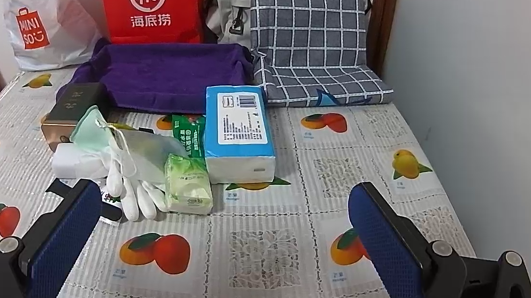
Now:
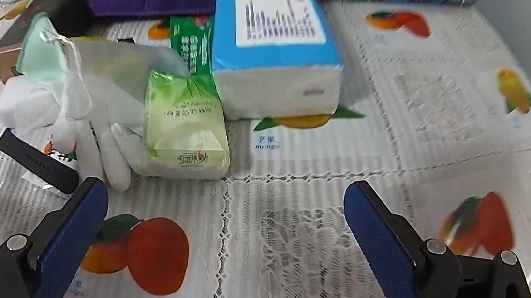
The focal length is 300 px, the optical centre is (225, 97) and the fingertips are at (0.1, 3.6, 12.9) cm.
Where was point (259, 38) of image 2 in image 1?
[230, 139]
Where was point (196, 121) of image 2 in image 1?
[195, 183]
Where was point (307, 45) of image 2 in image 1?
[257, 144]
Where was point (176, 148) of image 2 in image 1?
[185, 196]
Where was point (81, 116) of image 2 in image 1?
[127, 176]
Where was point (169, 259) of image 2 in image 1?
[179, 255]
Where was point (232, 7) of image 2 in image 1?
[216, 118]
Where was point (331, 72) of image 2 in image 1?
[269, 159]
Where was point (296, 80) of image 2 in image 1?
[249, 163]
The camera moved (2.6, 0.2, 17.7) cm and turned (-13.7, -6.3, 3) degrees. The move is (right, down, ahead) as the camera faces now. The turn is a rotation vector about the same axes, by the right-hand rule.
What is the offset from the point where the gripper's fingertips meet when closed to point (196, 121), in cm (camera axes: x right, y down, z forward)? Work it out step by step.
Same point in image 1: (195, 183)
Lens distortion: small
Corrected for the turn = (195, 183) rotated by (13.7, 6.3, -3) degrees = (231, 109)
Shift in x = 231 − 196 = 35 px
Pixels from centre = 231 − 225 = 6 px
Depth = (focal length × move right − pixels from centre × move ahead) ÷ shift = (300 × 2.6 − 6 × 17.7) ÷ 35 = (780 − 106.2) ÷ 35 = 673.8 ÷ 35 = 19.3 cm
Right of the camera = (x − centre x) × depth ÷ focal length = (196 − 225) × 19.3 ÷ 300 = -1.9 cm
Down from the camera = (y − centre y) × depth ÷ focal length = (121 − 97) × 19.3 ÷ 300 = 1.5 cm
Offset = (right, down, depth) − fingertips = (-1.9, 1.5, 19.3) − (0.1, 3.6, 12.9) = (-2.0, -2.1, 6.4) cm
Between the fingers? no
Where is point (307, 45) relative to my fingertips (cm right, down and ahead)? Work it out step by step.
Same point in image 1: (257, 144)
Lens distortion: too large to triangulate
Depth ≈ 19.8 cm
Right of the camera ≈ 5.6 cm
Down from the camera ≈ -3.6 cm
Offset = (right, down, depth) − fingertips = (5.6, -3.6, 19.8) − (0.1, 3.6, 12.9) = (5.5, -7.2, 6.9) cm
Between the fingers? no
